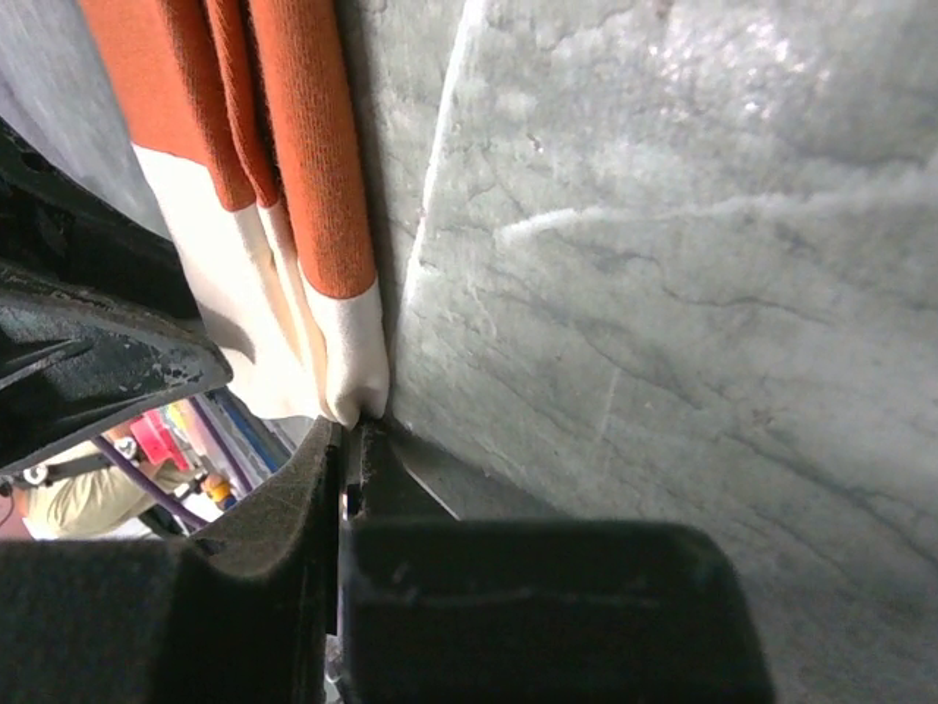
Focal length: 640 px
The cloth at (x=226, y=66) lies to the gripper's left.
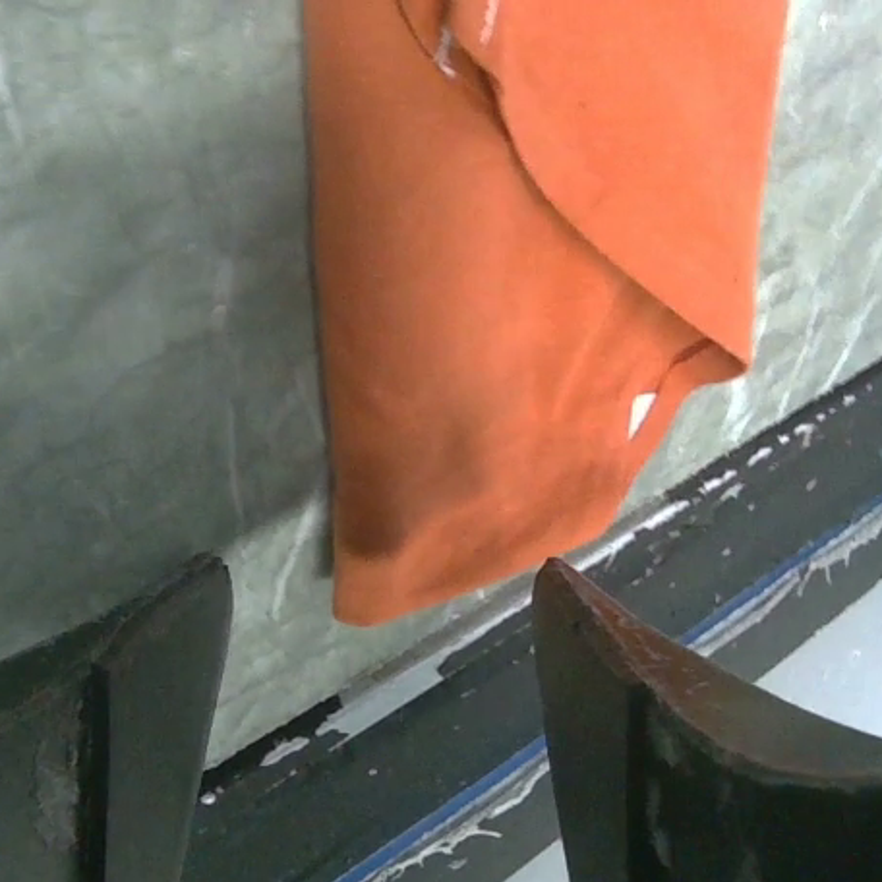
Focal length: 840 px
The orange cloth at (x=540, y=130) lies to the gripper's right.
